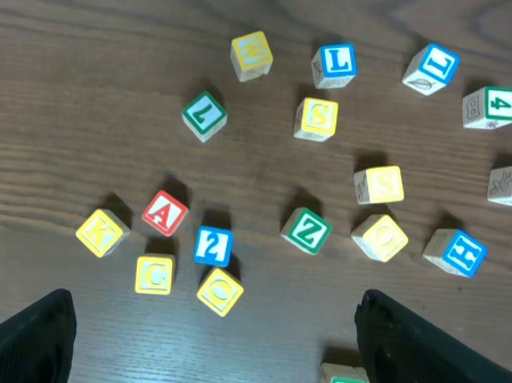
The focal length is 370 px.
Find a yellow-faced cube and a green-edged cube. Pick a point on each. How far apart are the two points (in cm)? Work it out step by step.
Yellow-faced cube: at (221, 288), depth: about 30.9 cm
Green-edged cube: at (203, 113), depth: about 32.4 cm
Gap across the image: about 15.0 cm
Depth gap = 32.4 - 30.9 = 1.5 cm
Distance = sqrt(gap across the image^2 + depth gap^2) = sqrt(15.0^2 + 1.5^2) = 15.1 cm
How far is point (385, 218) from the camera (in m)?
0.316
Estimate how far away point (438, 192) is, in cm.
34.9
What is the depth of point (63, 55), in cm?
36.1
